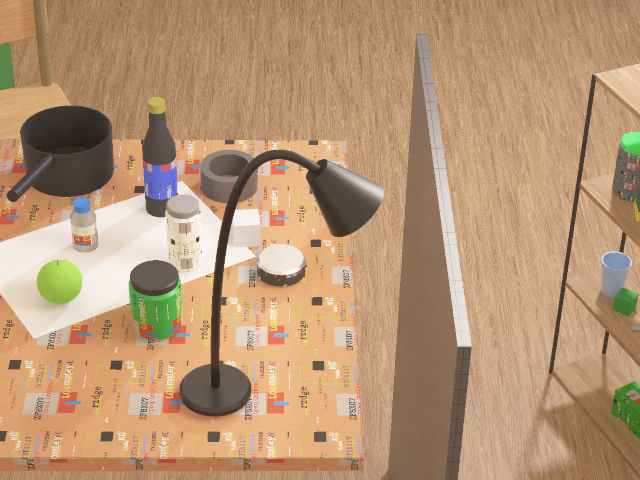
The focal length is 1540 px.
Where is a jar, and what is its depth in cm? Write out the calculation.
Position in the image: (184, 232)
Edges: (182, 194), (185, 271)
Apparent size = sqrt((185 - 182)^2 + (271 - 194)^2) = 77 px
Actual size: about 13.8 cm
Distance = focal length * actual size / apparent size = 1540 * 13.8 / 77 = 276.0 cm
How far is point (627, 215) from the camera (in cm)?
343.9
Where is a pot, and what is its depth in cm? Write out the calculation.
Position in the image: (65, 138)
Edges: (23, 155), (112, 147)
Apparent size = sqrt((112 - 23)^2 + (155 - 147)^2) = 89 px
Actual size: about 16.5 cm
Distance = focal length * actual size / apparent size = 1540 * 16.5 / 89 = 285.5 cm
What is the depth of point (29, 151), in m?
2.839
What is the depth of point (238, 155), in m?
2.907
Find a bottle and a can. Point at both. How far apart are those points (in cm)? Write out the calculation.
Bottle: at (84, 226), depth: about 270.4 cm
Can: at (281, 265), depth: about 266.4 cm
Difference in the image plane: about 35.3 cm
Depth difference = 270.4 - 266.4 = 4.0 cm
Total distance = sqrt(difference in the image plane^2 + depth difference^2) = sqrt(35.3^2 + 4.0^2) = 35.5 cm
